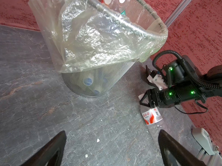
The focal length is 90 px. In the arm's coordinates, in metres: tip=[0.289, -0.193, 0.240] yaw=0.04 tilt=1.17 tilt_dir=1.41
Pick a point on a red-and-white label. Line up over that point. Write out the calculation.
Red-and-white label: at (152, 117)
Where the gripper would land: (75, 152)
Error right in the image ≈ 0.274 m
Error up in the image ≈ 0.113 m
Image right, in the arm's axes = (cos(yaw), sin(yaw)) = (cos(0.04), sin(0.04)) = (0.999, 0.040)
Image up, in the arm's axes = (-sin(yaw), cos(yaw)) = (-0.040, 0.999)
Move = error right × image right + error up × image up = 0.274 × (0.999, 0.040) + 0.113 × (-0.040, 0.999) = (0.269, 0.124) m
Goal = tip + move = (0.289, -0.193) + (0.269, 0.124) = (0.558, -0.069) m
Length of the move = √(0.269² + 0.124²) = 0.296 m
Lined up before the move (within 0.02 m)? 0.296 ≥ 0.02, so no
